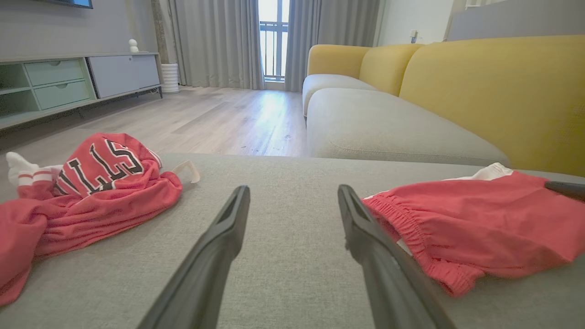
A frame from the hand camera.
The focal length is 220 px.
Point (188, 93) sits 2.95m from the camera.
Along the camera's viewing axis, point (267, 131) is 1.77m out.
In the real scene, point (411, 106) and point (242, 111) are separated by 1.65m, point to point.
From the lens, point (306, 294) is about 0.19m away.
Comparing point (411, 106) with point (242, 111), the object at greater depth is point (242, 111).
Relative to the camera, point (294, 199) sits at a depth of 0.30m.
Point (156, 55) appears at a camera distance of 2.45m.
